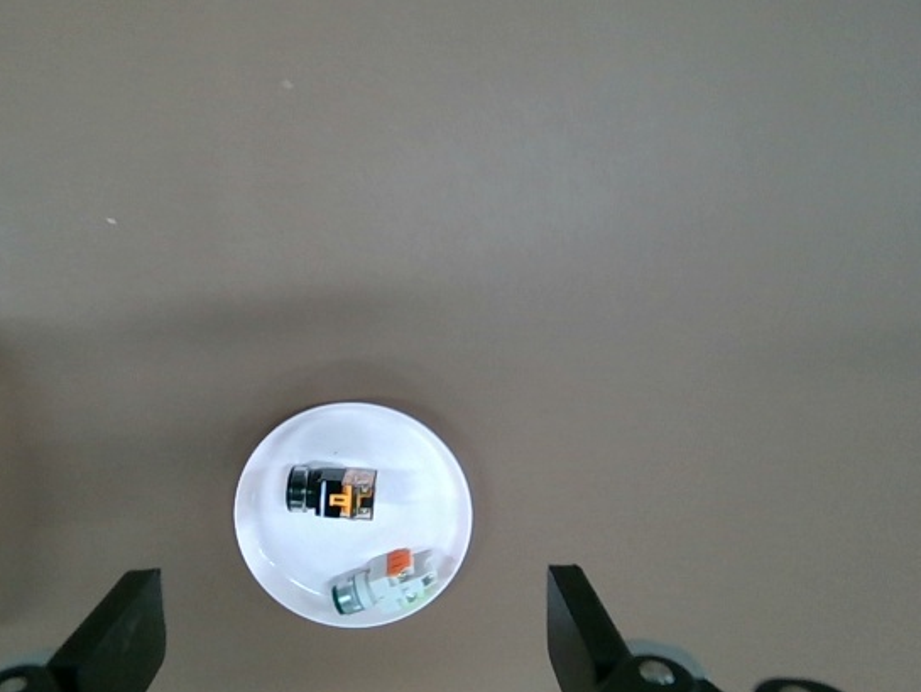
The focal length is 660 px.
**What's the left-right separation from the fingertips to the plate @ <298, 554>? Answer in cm. No need to be exact.**
left by 7

**The plate @ <298, 554> — how far ahead of the fingertips along the approach axis? Answer in cm. No need to be exact.**
35

